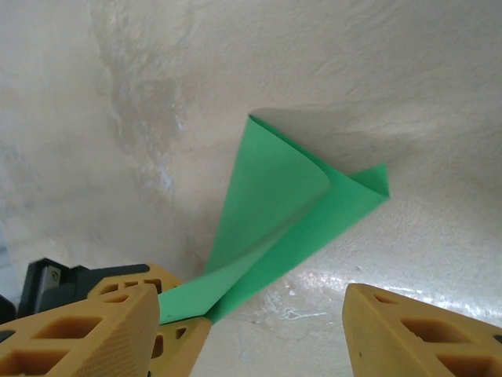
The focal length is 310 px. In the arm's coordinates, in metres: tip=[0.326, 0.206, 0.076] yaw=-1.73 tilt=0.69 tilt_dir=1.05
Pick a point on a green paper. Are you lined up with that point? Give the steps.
Green paper: at (290, 203)
Spot straight below the gripper: (335, 234)
Error right in the picture: about -0.023 m
Error up in the picture: about 0.010 m
Picture right, in the arm's axes = (cos(yaw), sin(yaw)) = (cos(-1.73), sin(-1.73)) = (-0.159, -0.987)
Picture up, in the arm's axes = (-sin(yaw), cos(yaw)) = (0.987, -0.159)
Move = error right * picture right + error up * picture up = -0.023 * (-0.159, -0.987) + 0.010 * (0.987, -0.159) = (0.014, 0.021) m
Goal = tip + move = (0.326, 0.206) + (0.014, 0.021) = (0.340, 0.227) m
Distance to move = sqrt(0.014^2 + 0.021^2) = 0.025 m
Lined up (within 0.02 m)? 0.025 >= 0.02, so no
